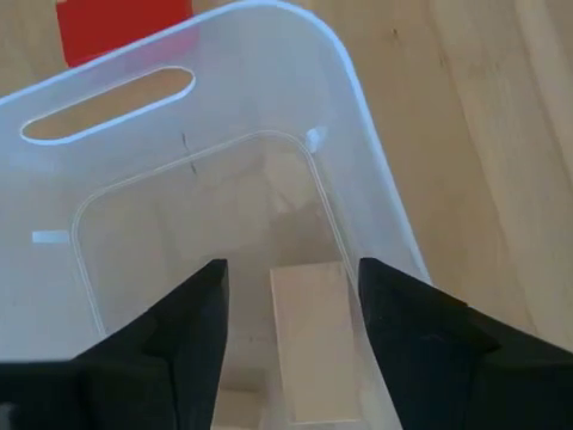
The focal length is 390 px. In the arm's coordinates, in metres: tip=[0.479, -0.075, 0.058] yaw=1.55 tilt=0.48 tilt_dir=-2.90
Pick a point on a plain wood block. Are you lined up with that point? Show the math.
Plain wood block: pixel (314, 335)
Spot straight below the gripper: (299, 270)
Gap right in the image: about 0.007 m
Gap up in the image: about -0.025 m
Image right, in the arm's axes = (cos(yaw), sin(yaw)) = (cos(1.55), sin(1.55)) = (0.021, 1.000)
Image up, in the arm's axes = (-sin(yaw), cos(yaw)) = (-1.000, 0.021)
Move = gap right * image right + gap up * image up = 0.007 * (0.021, 1.000) + (-0.025) * (-1.000, 0.021) = (0.025, 0.006) m
New position = tip + move = (0.479, -0.075) + (0.025, 0.006) = (0.504, -0.069) m
Length of the move = sqrt(0.025^2 + 0.006^2) = 0.026 m
Lined up (within 0.02 m)? 0.026 >= 0.02, so no
